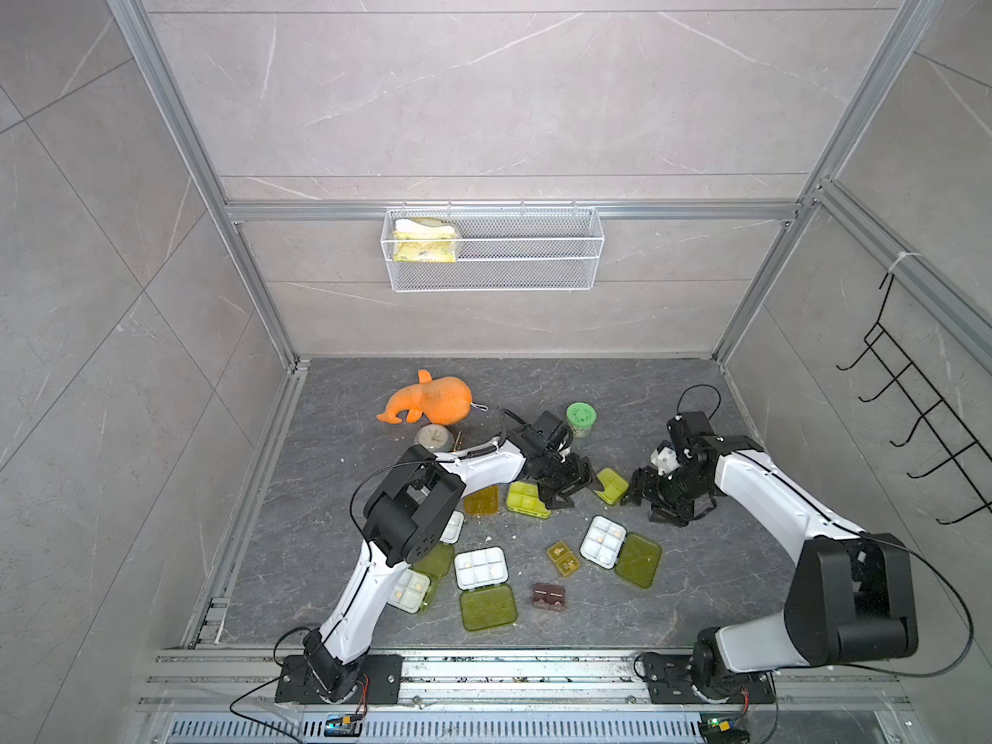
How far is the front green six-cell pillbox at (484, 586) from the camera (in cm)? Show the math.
Edges: (476, 548), (492, 625)
Real size ≈ 14.0 cm
Apparent size = √((492 - 476)² + (625 - 548)²) = 79 px
Focal length ≈ 450 px
Distance = focal length × real size / apparent size = 450 × 14.0 / 79 = 79.7 cm
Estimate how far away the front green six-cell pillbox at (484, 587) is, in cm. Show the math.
Edges: (459, 592), (508, 582)
Real size ≈ 9.3 cm
Apparent size = √((508 - 459)² + (592 - 582)²) = 50 px
Distance = focal length × real size / apparent size = 450 × 9.3 / 50 = 83.7 cm
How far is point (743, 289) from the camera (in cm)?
111.1
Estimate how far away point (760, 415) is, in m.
1.120
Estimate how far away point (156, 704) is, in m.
0.736
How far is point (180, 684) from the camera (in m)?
0.759
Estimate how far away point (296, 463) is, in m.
1.025
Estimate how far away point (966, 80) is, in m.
0.643
